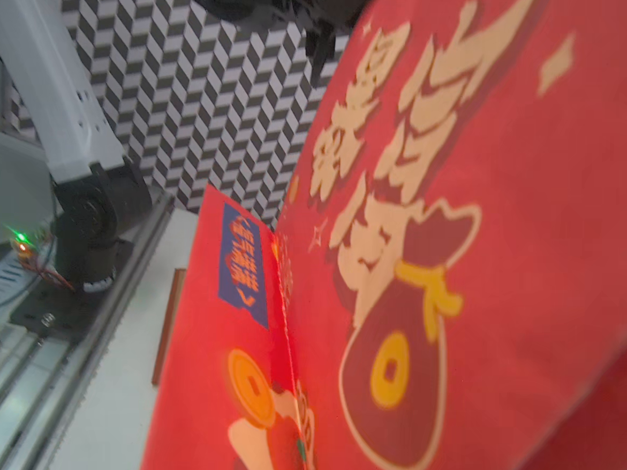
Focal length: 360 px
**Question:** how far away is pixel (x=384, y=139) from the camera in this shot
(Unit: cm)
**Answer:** 11.7 centimeters

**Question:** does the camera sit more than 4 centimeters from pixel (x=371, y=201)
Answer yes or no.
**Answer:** Yes

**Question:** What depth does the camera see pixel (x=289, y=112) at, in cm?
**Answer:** 68.3 centimeters

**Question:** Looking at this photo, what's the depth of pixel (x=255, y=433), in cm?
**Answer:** 8.8 centimeters

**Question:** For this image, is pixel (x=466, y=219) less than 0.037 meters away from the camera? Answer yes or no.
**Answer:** No

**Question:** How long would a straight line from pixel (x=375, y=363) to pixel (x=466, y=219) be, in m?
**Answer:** 0.034 meters

